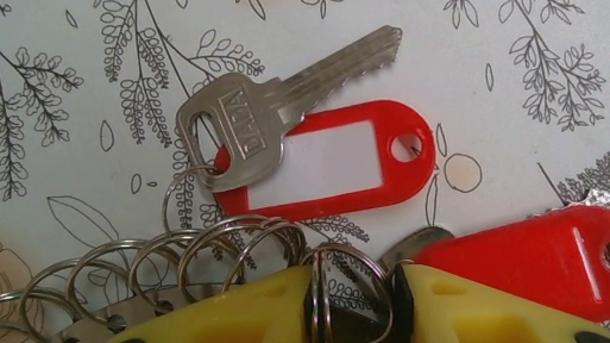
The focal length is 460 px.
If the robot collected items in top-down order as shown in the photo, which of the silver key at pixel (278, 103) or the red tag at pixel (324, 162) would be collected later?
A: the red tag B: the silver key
A
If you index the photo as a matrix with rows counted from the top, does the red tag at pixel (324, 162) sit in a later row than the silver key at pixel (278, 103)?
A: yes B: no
A
